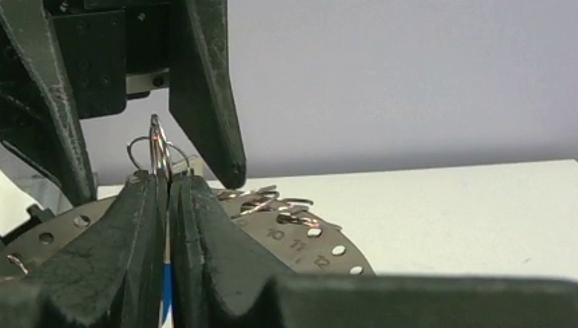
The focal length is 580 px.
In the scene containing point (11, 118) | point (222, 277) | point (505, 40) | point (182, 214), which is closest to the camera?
point (222, 277)

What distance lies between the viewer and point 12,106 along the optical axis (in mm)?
209

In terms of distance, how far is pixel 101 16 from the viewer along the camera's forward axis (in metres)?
0.229

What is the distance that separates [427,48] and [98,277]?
0.774 m

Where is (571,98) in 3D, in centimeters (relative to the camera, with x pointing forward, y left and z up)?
(90.9, -39.7, 9.7)

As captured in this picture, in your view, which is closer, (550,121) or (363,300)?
(363,300)

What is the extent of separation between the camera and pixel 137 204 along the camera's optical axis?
0.378 feet

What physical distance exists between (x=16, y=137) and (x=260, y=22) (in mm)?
543

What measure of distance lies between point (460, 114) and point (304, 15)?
29.0cm

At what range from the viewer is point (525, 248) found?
77.5cm

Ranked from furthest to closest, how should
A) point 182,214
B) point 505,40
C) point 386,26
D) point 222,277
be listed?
point 505,40 > point 386,26 > point 182,214 > point 222,277

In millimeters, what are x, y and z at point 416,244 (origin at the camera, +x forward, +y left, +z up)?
(759, -150, -96)

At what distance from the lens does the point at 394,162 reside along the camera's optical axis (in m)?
0.909

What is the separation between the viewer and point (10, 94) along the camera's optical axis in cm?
20.6

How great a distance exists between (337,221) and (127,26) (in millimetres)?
574

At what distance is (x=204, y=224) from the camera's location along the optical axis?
106 mm

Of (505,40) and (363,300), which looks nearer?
(363,300)

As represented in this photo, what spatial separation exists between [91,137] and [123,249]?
718mm

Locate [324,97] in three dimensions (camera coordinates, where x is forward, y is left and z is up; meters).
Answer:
(0.813, -0.045, 0.092)

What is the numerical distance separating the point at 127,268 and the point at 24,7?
14.0cm

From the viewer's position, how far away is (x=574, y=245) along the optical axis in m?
0.789

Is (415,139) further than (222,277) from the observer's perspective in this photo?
Yes

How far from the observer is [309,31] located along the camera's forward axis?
0.751 m
